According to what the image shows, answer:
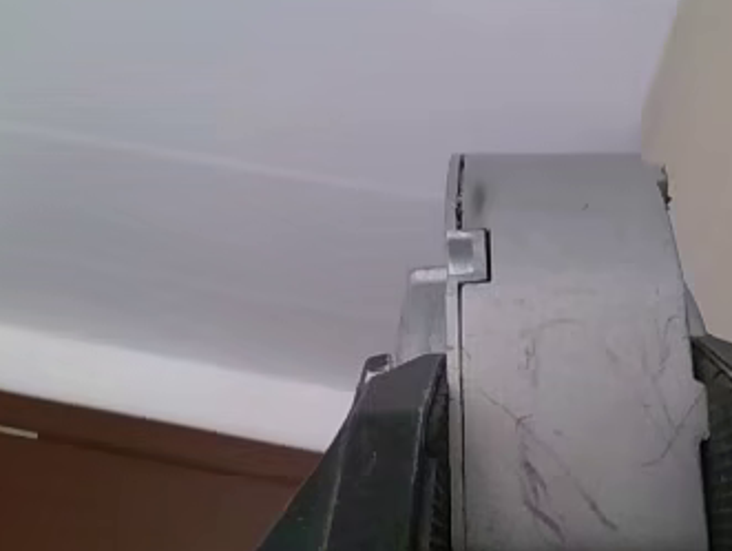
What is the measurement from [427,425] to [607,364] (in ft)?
0.066

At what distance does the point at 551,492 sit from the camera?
8.0 centimetres

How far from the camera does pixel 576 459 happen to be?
0.081 meters

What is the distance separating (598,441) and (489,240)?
2.8 centimetres

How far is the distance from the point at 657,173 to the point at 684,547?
0.163 ft

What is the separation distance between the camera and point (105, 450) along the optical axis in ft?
3.559

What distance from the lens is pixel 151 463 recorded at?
107.8cm

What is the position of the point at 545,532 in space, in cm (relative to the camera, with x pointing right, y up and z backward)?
(1.7, -2.4, -7.9)

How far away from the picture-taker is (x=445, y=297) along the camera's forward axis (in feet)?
0.335

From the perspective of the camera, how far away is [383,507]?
0.068 metres

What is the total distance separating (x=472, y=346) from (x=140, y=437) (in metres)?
1.054

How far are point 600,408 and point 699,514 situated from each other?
0.014 m

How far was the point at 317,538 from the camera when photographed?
67 millimetres

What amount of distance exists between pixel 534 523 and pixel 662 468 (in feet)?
0.044

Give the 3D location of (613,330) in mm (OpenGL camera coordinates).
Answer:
(26, -6, -88)

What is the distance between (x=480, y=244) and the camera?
0.324ft

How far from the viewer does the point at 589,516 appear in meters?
0.079

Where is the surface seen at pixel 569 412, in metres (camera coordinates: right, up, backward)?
(0.020, -0.013, -0.083)
